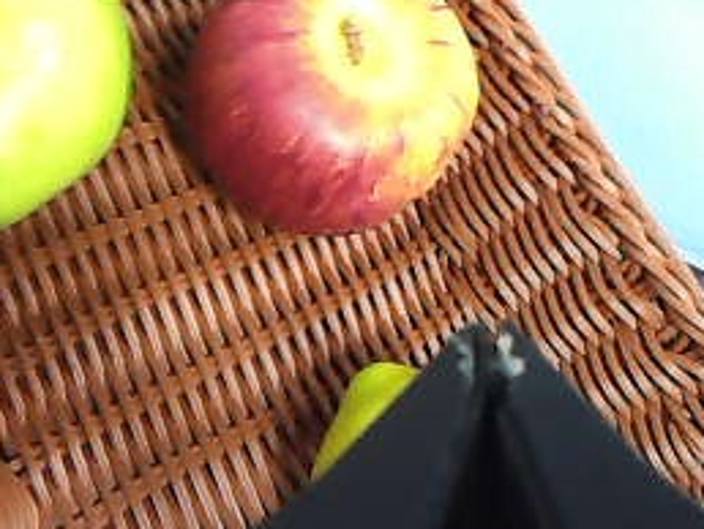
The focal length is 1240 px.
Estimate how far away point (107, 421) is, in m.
0.309
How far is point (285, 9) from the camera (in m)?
0.307
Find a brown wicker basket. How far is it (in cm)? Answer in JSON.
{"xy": [66, 429], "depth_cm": 30.4}
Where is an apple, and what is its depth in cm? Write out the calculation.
Position in the image: (334, 88)
Edges: (214, 179), (446, 5)
Span in pixels = √((446 - 214)² + (179 - 5)²) = 290 px
Real span ≈ 7.4 cm
Distance = focal length × real span / span in pixels = 1240 × 7.4 / 290 = 31.6 cm
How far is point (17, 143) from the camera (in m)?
0.274
